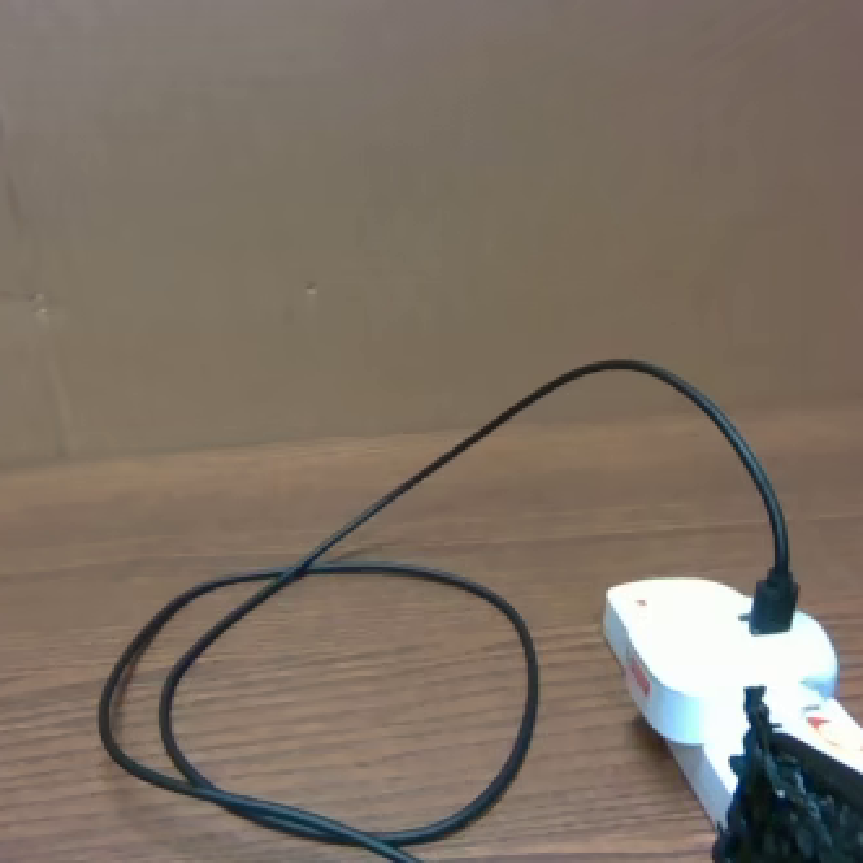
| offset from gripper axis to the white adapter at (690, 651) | right 5.1 inches; down 4.7 inches |
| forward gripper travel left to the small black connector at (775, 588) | 7.2 inches |
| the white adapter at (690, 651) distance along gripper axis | 7.1 inches |
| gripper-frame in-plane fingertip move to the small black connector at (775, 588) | right 6.1 inches; down 3.7 inches |
